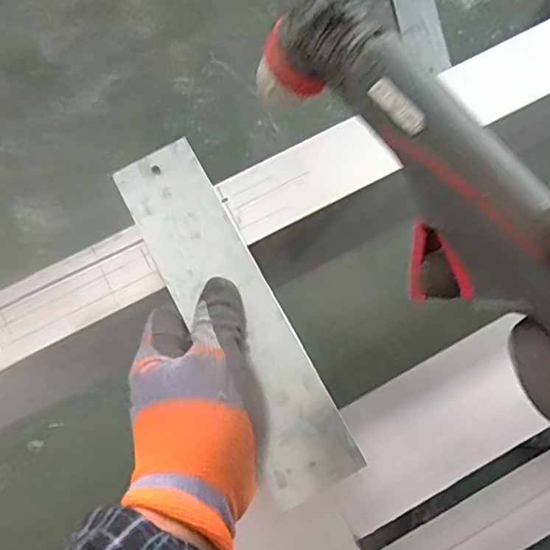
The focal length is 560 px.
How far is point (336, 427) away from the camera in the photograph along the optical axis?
1.087ft

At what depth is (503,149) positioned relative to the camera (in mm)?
207

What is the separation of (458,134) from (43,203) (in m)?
0.642

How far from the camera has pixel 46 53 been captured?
2.607 ft

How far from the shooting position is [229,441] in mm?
278

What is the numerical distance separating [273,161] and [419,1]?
21.45 inches

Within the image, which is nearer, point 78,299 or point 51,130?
point 78,299

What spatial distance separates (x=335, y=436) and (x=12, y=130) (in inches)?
25.79

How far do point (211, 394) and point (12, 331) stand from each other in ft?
0.533

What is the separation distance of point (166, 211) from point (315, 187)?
101 mm

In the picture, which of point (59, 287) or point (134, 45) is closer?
point (59, 287)

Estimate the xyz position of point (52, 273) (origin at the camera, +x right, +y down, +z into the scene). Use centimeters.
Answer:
(-14.9, -0.1, 37.3)

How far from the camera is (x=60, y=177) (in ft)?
2.415

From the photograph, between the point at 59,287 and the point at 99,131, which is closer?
the point at 59,287

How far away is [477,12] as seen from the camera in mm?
786

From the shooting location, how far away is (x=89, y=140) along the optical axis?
749mm

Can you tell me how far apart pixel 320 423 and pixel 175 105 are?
0.548 meters

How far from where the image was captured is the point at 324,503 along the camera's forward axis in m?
0.422

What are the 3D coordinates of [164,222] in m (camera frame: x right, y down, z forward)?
(-0.074, -0.035, 0.374)

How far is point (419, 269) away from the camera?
250 mm

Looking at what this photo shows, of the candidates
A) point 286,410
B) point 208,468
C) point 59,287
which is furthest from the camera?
point 59,287

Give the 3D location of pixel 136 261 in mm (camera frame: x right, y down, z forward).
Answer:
(-92, -9, 371)

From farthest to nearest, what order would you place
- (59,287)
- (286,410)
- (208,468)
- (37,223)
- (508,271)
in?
(37,223) → (59,287) → (286,410) → (208,468) → (508,271)
